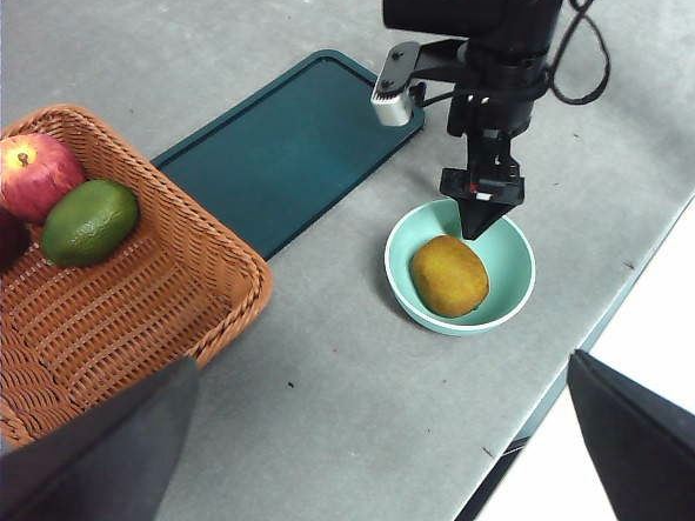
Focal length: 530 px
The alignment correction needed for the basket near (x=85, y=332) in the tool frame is 0.241 meters to the left and 0.149 meters down.
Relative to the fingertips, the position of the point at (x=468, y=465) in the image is lower.
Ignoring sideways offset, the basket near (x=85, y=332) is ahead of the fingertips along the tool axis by 0.272 meters.
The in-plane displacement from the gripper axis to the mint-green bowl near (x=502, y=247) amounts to 0.102 meters to the right and 0.100 meters down.
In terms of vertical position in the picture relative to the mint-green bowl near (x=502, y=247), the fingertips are further down.
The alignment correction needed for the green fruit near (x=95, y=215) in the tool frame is 0.233 meters to the left and 0.062 meters down.
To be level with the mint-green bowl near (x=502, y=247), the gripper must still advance 0.331 meters.
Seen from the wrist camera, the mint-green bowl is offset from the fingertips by 0.102 meters to the right.
